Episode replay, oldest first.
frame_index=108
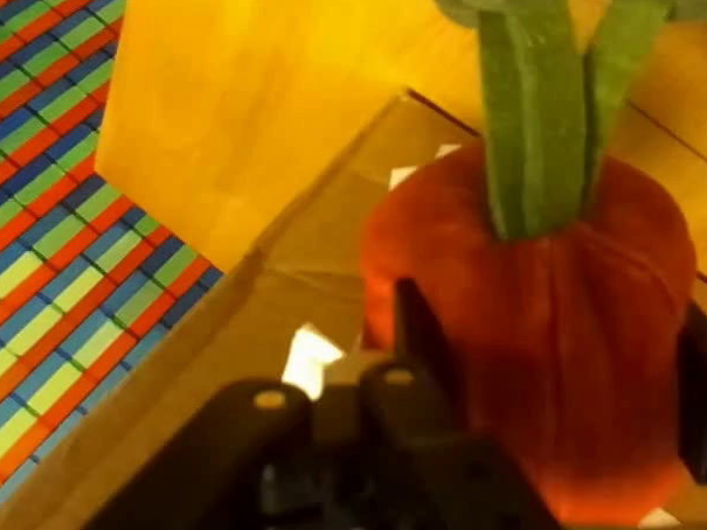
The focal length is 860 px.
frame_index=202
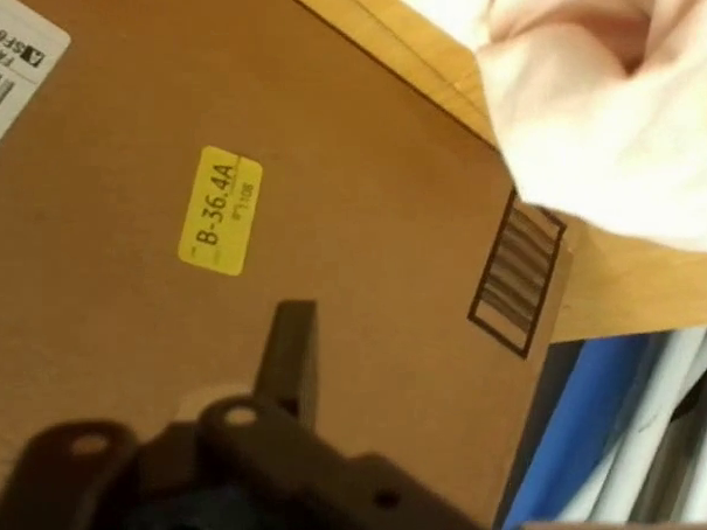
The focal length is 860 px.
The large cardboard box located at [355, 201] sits 14.3 inches from the camera.
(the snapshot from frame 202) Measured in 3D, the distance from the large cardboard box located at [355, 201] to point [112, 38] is 4.6 inches.
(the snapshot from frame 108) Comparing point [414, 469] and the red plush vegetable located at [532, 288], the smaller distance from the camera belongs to point [414, 469].
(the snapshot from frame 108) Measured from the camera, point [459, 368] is 6.0 inches away.
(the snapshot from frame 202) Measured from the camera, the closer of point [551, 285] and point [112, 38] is point [112, 38].
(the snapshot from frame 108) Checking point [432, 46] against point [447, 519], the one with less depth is point [447, 519].
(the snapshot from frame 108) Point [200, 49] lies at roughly 12.4 inches from the camera.
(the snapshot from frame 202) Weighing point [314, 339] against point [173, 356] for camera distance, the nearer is point [314, 339].
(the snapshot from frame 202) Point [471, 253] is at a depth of 15.3 inches.
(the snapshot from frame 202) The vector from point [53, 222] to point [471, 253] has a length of 7.1 inches.
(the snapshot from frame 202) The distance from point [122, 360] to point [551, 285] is 8.2 inches.
